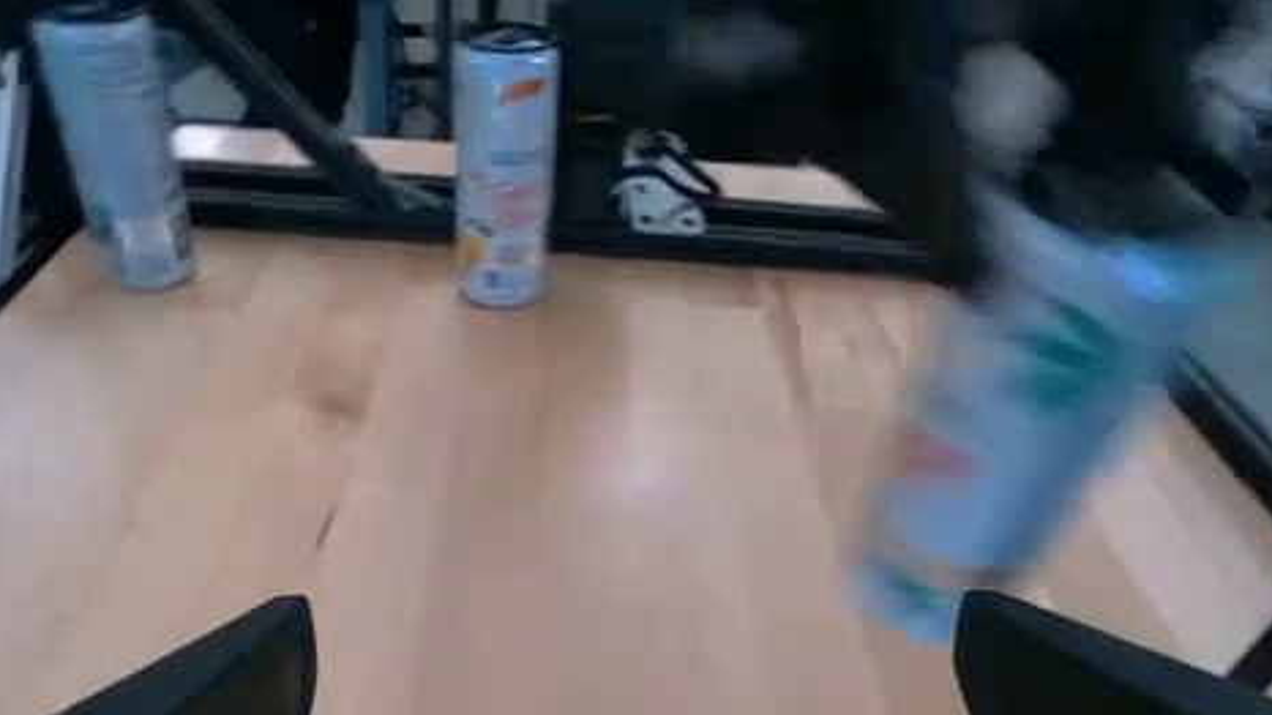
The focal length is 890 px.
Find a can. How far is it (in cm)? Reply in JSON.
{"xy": [506, 55], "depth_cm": 47.0}
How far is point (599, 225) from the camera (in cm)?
62.5
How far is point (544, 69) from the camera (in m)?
0.480
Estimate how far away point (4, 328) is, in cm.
51.4
